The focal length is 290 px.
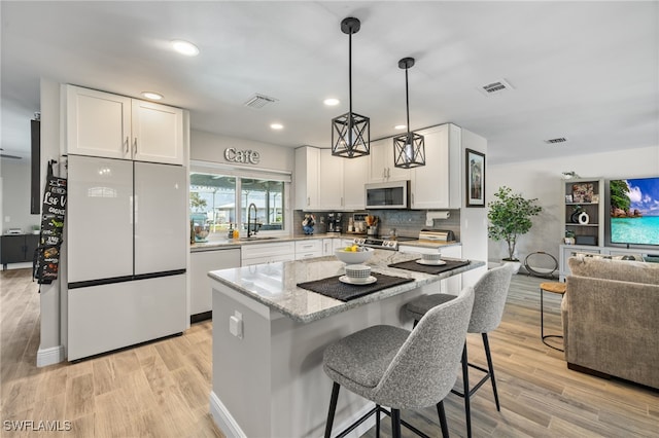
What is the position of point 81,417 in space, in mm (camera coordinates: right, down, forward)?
(-1570, 1263, 1839)

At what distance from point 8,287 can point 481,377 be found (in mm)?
7000

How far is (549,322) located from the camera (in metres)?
3.38

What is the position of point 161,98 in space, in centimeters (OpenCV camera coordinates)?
(-165, -119, 284)

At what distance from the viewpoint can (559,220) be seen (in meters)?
5.82

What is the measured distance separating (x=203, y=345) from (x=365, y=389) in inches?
89.2

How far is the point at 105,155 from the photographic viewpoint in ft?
8.70

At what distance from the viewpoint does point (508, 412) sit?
1.88 m

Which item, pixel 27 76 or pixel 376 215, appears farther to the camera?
pixel 376 215

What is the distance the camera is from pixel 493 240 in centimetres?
661

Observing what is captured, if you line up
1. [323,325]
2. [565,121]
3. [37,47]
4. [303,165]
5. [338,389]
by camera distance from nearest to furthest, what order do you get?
[338,389]
[323,325]
[37,47]
[565,121]
[303,165]

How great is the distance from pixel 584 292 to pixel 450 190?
5.56 feet

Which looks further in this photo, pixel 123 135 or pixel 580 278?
pixel 123 135

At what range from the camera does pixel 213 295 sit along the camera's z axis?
1.81 metres

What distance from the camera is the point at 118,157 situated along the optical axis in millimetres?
2721

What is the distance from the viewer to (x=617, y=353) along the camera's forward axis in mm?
2174

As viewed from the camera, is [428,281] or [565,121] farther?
[565,121]

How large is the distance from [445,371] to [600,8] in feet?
7.00

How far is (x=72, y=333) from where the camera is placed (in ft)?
8.19

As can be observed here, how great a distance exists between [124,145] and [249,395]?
8.35 feet

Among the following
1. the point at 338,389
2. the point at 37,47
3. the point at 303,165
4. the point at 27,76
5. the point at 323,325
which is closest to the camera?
the point at 338,389

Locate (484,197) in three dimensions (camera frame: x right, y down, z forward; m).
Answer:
(2.22, -0.30, 4.16)

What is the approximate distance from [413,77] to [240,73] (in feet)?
4.67
